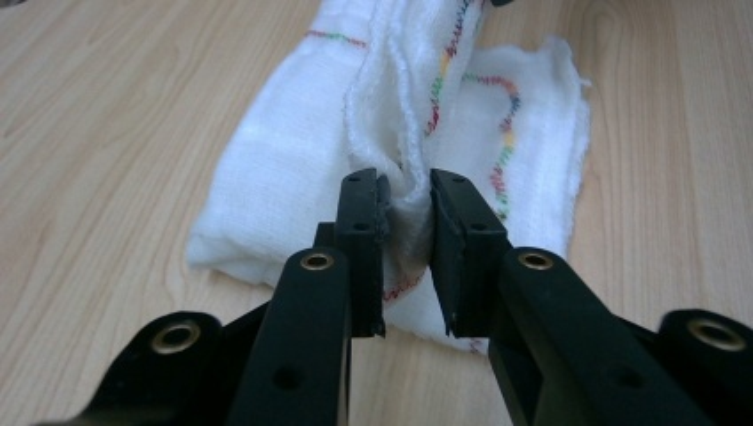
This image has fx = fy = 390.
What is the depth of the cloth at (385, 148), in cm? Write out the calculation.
True size ≈ 13.7 cm
Edges: (251, 107), (572, 206)
Size in the image = √((572 - 251)² + (206 - 107)²) = 336 px
Distance = focal length · true size / size in the image = 390 · 13.7 / 336 = 15.9 cm
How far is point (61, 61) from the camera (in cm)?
23.5
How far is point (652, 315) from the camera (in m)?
0.135
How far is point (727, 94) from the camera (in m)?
0.176
